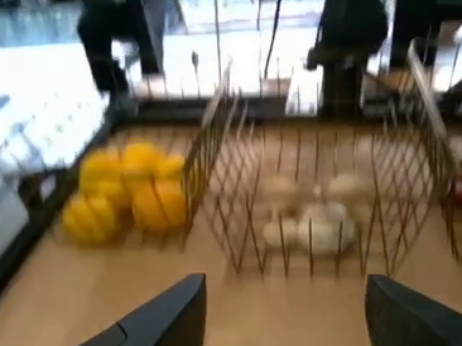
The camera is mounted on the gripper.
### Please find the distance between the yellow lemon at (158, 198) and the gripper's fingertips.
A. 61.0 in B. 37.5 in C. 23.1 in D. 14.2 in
D.

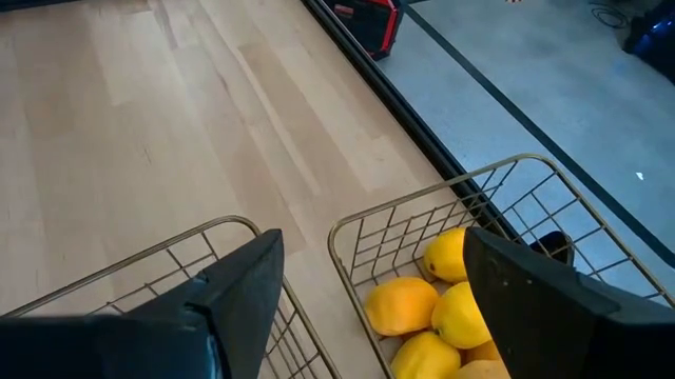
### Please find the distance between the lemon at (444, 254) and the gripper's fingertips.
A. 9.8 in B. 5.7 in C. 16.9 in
A.

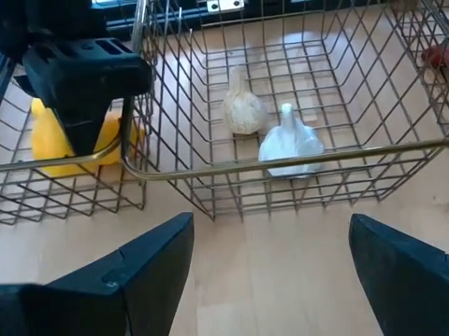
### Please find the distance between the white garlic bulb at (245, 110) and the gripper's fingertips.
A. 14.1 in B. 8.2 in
B.

